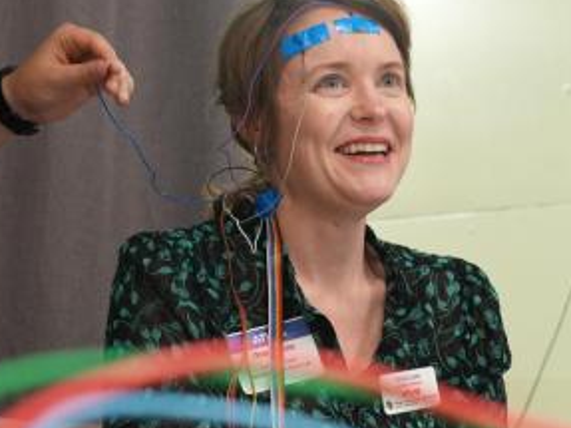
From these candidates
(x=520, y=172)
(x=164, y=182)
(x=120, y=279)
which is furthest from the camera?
(x=520, y=172)

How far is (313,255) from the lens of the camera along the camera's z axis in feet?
6.13

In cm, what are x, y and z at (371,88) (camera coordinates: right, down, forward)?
(12, -18, 185)

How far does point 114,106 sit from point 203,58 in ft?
0.66

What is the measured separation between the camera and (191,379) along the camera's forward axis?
167 centimetres

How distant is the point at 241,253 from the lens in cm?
180

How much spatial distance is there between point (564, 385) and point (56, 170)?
1539 mm

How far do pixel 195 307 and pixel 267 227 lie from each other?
183 millimetres

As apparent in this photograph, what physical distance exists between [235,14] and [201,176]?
0.28 m

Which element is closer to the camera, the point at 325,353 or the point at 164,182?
the point at 325,353

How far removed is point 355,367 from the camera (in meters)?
1.78

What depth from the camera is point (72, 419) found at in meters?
1.42

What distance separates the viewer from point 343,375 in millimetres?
1756

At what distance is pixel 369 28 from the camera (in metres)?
1.89

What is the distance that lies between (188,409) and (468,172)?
1524 millimetres

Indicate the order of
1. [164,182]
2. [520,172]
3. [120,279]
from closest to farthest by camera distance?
[120,279]
[164,182]
[520,172]

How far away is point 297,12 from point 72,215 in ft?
1.54

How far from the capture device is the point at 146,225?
2.10 m

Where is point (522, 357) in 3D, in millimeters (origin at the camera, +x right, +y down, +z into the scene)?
(539, 324, 3004)

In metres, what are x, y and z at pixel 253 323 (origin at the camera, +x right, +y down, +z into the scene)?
(-0.04, 0.15, 1.75)

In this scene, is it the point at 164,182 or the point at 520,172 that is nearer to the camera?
the point at 164,182

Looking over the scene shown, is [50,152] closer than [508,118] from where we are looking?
Yes

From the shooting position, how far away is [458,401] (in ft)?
5.93
